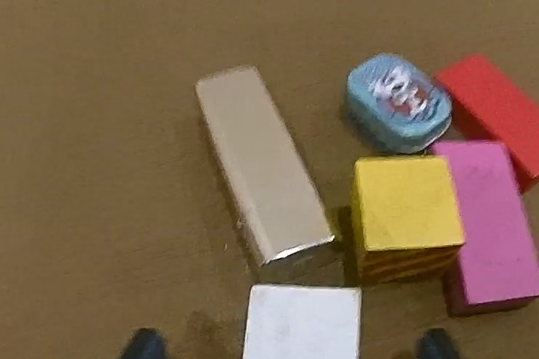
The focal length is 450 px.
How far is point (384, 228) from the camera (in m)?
0.123
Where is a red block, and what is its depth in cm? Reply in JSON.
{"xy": [503, 118], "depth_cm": 15.6}
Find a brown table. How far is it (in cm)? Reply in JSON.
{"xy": [6, 162], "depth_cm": 17.7}
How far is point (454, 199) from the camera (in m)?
0.127
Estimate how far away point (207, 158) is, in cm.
17.0
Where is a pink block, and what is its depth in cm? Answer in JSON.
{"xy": [493, 223], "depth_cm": 13.5}
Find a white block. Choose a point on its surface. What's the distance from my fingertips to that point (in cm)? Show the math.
Where the fingertips would meet: pixel (295, 337), depth: about 13.1 cm
White block: pixel (301, 342), depth: about 10.9 cm
Forward = object depth - fingertip depth = 10.9 - 13.1 = -2.2 cm
Right of the fingertips: about 0.2 cm
Down from the fingertips: about -0.4 cm
Total distance = sqrt(forward^2 + right^2 + down^2) = sqrt((-2.2)^2 + 0.2^2 + (-0.4)^2) = 2.2 cm
